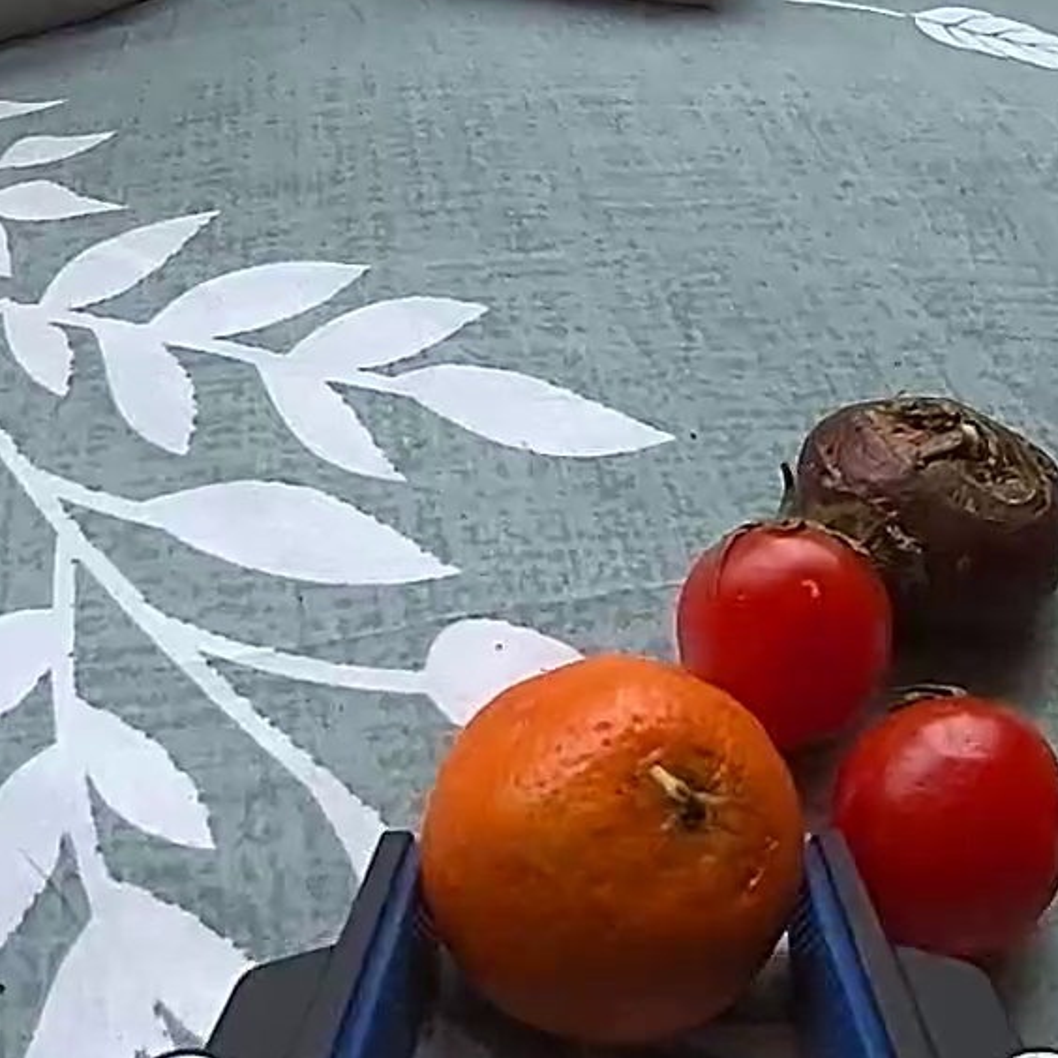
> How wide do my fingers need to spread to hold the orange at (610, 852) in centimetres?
It measures about 3.7 cm.
